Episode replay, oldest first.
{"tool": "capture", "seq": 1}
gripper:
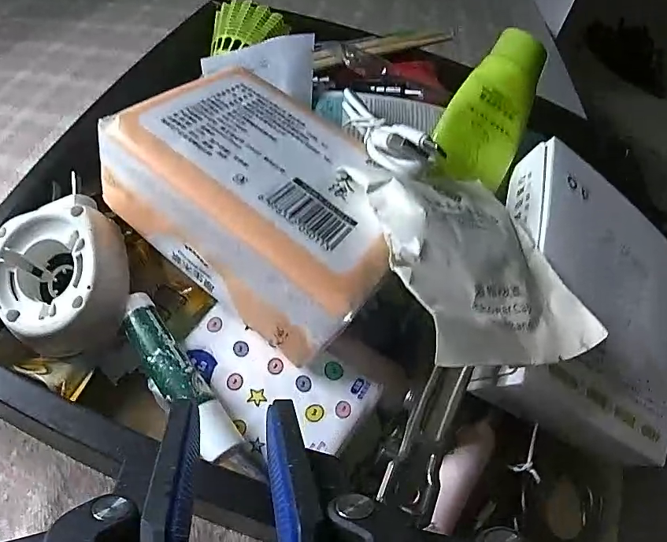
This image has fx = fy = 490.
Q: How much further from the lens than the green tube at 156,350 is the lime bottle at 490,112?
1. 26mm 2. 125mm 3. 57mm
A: 3
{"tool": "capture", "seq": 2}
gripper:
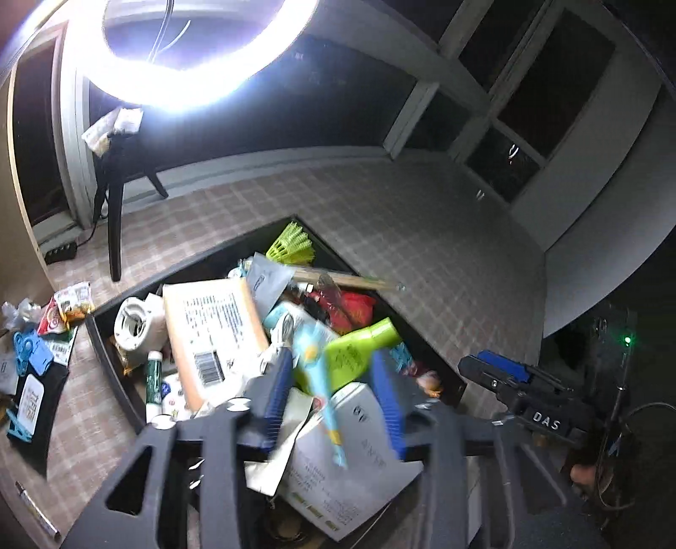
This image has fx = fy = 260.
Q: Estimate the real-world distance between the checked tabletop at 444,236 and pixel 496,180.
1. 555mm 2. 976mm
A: 2
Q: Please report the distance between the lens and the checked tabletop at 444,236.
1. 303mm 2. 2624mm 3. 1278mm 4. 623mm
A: 4
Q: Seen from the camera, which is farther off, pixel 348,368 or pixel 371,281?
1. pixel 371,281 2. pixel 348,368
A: 1
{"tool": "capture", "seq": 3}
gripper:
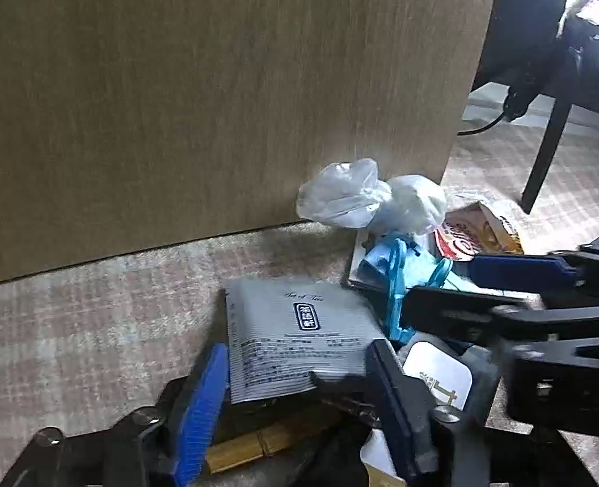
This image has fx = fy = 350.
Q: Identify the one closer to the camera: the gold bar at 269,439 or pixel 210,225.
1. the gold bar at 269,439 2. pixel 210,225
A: 1
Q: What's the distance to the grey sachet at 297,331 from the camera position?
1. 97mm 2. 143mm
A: 2
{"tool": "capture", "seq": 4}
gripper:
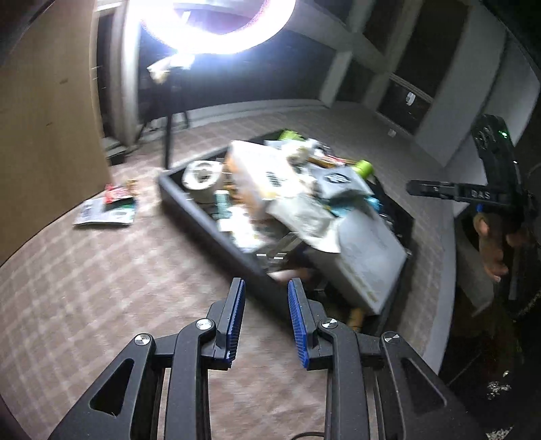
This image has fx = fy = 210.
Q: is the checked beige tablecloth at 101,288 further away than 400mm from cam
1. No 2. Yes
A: 1
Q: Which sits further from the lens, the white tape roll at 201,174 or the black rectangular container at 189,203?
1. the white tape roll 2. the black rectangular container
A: 1
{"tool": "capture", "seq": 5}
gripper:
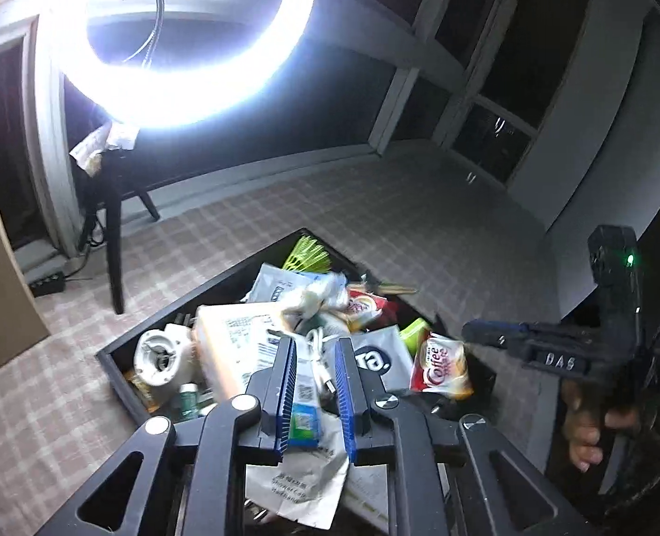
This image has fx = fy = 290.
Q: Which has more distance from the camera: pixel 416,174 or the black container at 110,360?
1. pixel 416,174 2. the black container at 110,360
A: 1
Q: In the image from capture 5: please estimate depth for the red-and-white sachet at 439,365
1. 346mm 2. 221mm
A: 2
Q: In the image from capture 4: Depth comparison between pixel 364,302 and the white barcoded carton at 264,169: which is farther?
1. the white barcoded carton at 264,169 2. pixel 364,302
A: 1
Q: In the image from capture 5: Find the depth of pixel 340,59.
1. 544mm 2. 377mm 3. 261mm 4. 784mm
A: 1
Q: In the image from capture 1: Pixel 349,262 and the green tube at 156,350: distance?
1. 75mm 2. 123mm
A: 1
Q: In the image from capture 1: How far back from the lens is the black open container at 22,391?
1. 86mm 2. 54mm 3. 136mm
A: 3
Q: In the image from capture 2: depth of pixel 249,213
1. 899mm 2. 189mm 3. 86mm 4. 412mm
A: 4
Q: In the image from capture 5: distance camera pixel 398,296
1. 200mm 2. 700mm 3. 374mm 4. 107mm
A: 3
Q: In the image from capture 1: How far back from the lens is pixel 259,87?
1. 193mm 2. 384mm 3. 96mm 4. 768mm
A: 1
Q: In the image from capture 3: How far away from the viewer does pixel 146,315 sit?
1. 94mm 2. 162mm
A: 2
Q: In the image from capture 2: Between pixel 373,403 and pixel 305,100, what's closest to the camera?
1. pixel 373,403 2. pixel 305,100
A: 1
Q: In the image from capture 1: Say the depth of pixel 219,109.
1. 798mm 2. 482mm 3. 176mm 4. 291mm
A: 3
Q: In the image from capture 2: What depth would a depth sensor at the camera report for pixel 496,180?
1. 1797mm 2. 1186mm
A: 2
